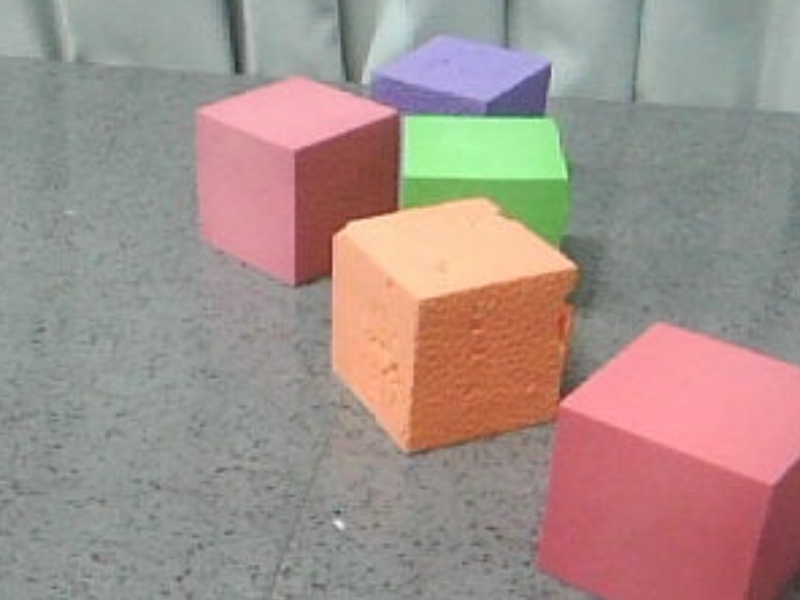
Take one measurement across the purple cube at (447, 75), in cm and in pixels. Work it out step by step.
Physical span ≈ 7.5 cm
Edges: (377, 71), (547, 81)
Apparent span = √((547 − 377)² + (81 − 71)²) = 170 px
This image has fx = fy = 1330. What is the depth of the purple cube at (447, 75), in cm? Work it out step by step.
Depth = focal length × physical span ÷ apparent span = 1330 × 7.5 ÷ 170 = 58.7 cm
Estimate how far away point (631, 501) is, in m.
0.367
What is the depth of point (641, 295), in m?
0.547
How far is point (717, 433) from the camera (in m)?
0.355
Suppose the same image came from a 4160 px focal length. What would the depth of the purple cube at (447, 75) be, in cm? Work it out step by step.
Depth = focal length × physical span ÷ apparent span = 4160 × 7.5 ÷ 170 = 183.5 cm
